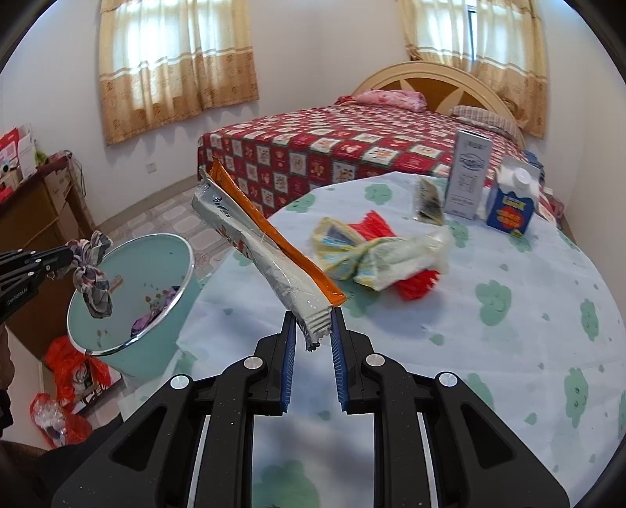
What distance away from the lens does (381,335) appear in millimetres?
183

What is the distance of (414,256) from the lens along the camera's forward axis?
173 mm

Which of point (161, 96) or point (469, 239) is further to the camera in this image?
point (161, 96)

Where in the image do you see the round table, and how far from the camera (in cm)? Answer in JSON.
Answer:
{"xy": [489, 344], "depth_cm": 15.9}

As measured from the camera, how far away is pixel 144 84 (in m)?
1.20

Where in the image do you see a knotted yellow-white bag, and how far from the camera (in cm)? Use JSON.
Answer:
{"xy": [376, 258], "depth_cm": 19.8}

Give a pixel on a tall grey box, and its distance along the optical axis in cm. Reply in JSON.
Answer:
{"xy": [470, 176], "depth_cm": 27.8}

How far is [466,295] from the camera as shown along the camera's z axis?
0.20 metres

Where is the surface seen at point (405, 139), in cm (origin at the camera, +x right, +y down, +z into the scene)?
(30.7, -37.4, 66.3)

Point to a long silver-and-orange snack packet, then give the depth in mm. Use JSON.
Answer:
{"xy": [262, 250], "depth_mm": 132}

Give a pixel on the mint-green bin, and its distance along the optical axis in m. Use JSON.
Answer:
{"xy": [164, 250], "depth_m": 0.344}

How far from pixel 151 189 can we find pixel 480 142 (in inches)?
91.30

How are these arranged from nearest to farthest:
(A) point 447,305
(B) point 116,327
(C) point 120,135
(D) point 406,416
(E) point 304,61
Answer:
(D) point 406,416
(A) point 447,305
(B) point 116,327
(C) point 120,135
(E) point 304,61

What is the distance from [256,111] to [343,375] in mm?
2717

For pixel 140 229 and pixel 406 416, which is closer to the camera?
pixel 406 416

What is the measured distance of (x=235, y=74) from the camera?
176.0cm

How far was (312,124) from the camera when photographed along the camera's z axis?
0.98 metres

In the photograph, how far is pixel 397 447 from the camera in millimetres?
40

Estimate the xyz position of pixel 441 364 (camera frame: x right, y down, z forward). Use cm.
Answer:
(10.3, 8.5, 15.5)

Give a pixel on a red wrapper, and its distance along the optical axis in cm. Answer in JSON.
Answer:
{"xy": [415, 285], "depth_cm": 19.9}

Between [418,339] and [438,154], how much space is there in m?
0.57

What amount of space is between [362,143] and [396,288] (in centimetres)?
56.9

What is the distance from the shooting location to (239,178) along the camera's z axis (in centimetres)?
111.1
